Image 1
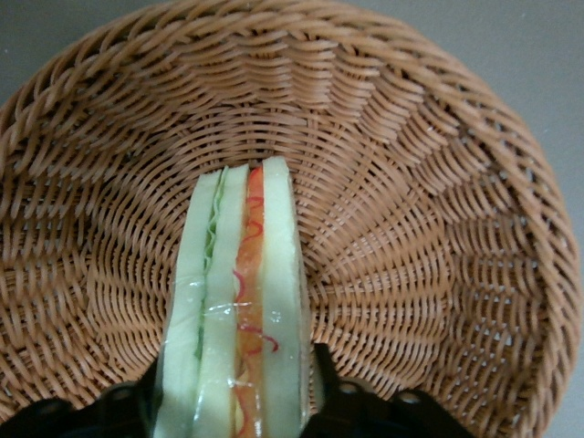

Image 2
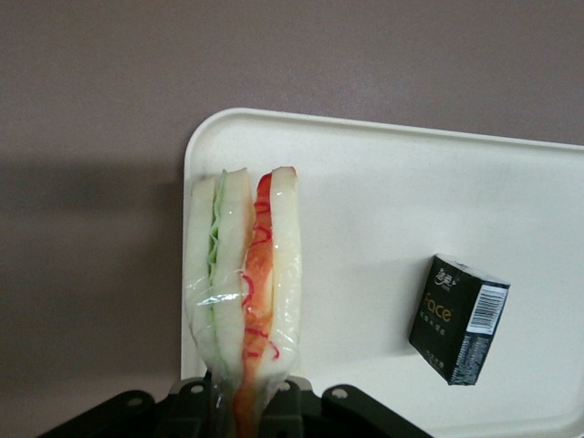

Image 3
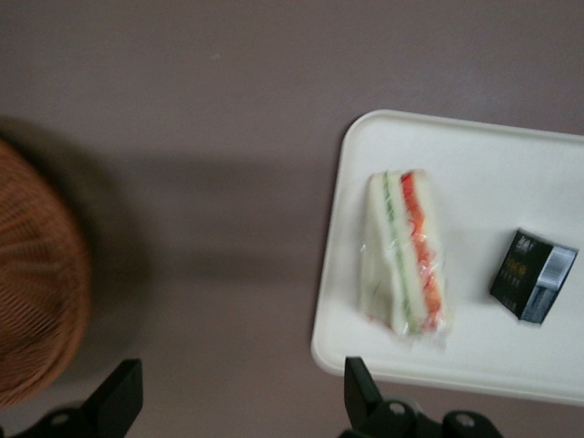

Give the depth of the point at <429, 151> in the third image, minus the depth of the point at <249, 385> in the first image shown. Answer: 0.21 m
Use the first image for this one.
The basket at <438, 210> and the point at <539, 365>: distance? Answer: about 0.08 m
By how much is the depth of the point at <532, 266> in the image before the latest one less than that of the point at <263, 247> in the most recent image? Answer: 0.06 m
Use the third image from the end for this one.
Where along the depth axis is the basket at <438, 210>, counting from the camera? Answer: about 0.19 m
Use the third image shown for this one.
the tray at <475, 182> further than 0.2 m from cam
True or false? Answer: true
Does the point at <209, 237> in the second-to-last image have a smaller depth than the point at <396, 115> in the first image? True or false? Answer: true
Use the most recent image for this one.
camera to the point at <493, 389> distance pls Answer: about 0.38 m
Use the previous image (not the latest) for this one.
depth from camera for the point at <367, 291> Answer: about 0.26 m
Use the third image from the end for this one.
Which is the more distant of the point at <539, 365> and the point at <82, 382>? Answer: the point at <82, 382>
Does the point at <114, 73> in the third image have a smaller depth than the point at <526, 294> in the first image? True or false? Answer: false
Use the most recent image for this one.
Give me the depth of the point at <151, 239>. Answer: about 0.36 m
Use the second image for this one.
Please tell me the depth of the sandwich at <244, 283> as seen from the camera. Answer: about 0.12 m
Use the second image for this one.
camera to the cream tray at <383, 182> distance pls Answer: about 0.25 m
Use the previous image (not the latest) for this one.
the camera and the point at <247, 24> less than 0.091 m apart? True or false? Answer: false
